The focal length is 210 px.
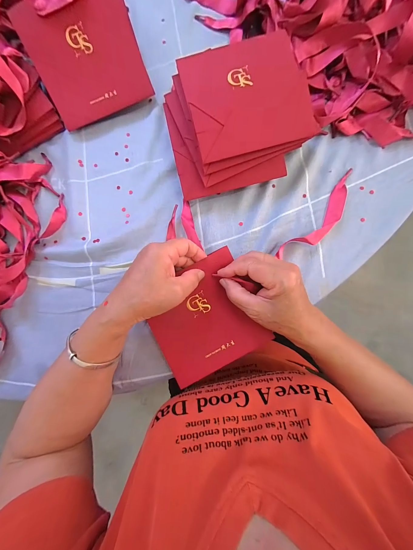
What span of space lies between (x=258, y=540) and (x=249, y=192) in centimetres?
34.5

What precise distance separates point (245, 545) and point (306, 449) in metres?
0.08

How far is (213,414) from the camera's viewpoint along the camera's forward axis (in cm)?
23.3

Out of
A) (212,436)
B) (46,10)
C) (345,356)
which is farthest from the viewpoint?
(46,10)

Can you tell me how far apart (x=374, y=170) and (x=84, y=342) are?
1.399 feet

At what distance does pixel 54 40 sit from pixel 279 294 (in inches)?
17.38

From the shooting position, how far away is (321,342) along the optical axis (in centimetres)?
23.9

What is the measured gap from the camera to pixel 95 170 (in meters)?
0.32

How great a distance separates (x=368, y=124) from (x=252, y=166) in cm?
18.3

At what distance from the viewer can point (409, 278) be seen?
1.23 m

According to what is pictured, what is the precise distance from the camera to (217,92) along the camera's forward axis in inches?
9.98

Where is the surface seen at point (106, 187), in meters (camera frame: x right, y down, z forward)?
(-0.149, -0.131, 0.315)

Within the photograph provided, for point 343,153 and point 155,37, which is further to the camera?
point 155,37

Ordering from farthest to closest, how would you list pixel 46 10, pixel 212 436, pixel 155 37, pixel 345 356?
pixel 155 37, pixel 46 10, pixel 345 356, pixel 212 436

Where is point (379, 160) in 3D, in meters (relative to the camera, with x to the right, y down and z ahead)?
(0.245, -0.162, 0.297)

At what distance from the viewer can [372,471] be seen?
0.17 metres

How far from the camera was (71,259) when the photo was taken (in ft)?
0.99

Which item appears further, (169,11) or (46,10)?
(169,11)

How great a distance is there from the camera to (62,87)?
0.980 feet

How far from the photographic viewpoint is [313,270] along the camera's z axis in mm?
287

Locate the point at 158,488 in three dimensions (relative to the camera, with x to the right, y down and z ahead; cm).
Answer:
(-4.1, 18.3, 18.0)

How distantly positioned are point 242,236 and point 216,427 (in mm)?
229

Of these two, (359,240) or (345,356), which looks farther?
(359,240)
